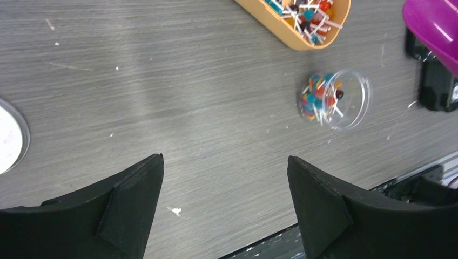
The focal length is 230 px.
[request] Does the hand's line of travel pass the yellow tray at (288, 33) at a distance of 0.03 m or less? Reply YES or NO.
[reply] NO
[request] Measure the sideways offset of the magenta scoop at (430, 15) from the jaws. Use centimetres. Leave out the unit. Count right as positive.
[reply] 18.2
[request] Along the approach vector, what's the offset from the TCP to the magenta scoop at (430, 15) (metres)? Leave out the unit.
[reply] 0.129
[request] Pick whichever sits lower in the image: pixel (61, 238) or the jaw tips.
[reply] pixel (61, 238)
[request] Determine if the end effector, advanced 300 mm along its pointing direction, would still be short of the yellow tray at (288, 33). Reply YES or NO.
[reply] NO
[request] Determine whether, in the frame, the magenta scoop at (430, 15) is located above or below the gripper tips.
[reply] above
